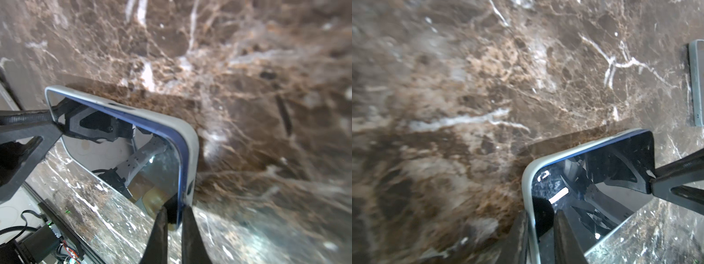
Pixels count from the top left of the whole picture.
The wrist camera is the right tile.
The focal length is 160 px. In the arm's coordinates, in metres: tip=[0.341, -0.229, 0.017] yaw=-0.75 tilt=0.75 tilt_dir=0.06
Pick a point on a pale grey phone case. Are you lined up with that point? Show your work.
Pale grey phone case: at (527, 182)
Where the gripper would land, going straight down: (539, 220)
Offset right in the picture ≈ -0.009 m
Offset up in the picture ≈ 0.023 m
Picture right, in the arm's axes = (cos(yaw), sin(yaw)) = (cos(-0.75), sin(-0.75)) = (0.732, -0.682)
Picture up, in the arm's axes = (-sin(yaw), cos(yaw)) = (0.682, 0.732)
Move = offset right × picture right + offset up × picture up = -0.009 × (0.732, -0.682) + 0.023 × (0.682, 0.732) = (0.009, 0.023) m
Target = tip + move = (0.341, -0.229) + (0.009, 0.023) = (0.350, -0.206) m
Distance to move = √(0.009² + 0.023²) = 0.025 m
Lined up (within 0.02 m)? 0.025 ≥ 0.02, so no
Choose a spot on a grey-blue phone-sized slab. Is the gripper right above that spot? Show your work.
Grey-blue phone-sized slab: at (700, 84)
Where the gripper would land, going straight down: (539, 220)
Offset right in the picture ≈ 0.349 m
Offset up in the picture ≈ 0.142 m
Picture right, in the arm's axes = (cos(yaw), sin(yaw)) = (cos(-0.75), sin(-0.75)) = (0.732, -0.682)
Picture up, in the arm's axes = (-sin(yaw), cos(yaw)) = (0.682, 0.732)
Move = offset right × picture right + offset up × picture up = 0.349 × (0.732, -0.682) + 0.142 × (0.682, 0.732) = (0.352, -0.134) m
Target = tip + move = (0.341, -0.229) + (0.352, -0.134) = (0.693, -0.363) m
Distance to move = √(0.352² + (-0.134)²) = 0.377 m
Lined up (within 0.02 m)? 0.377 ≥ 0.02, so no
